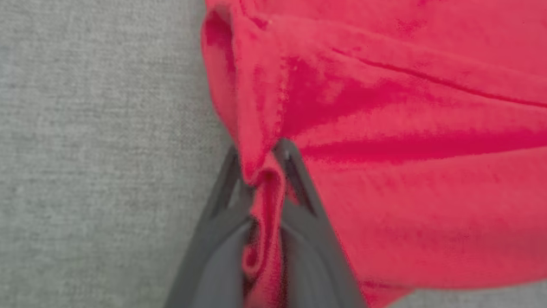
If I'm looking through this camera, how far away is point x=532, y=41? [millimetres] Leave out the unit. 166
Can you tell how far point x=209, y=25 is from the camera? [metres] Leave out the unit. 0.136
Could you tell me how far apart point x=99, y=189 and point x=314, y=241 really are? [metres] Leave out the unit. 0.069
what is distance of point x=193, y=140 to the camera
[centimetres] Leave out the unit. 12.5
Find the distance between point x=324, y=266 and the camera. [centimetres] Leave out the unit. 7.0
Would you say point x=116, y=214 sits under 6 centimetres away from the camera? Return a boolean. False
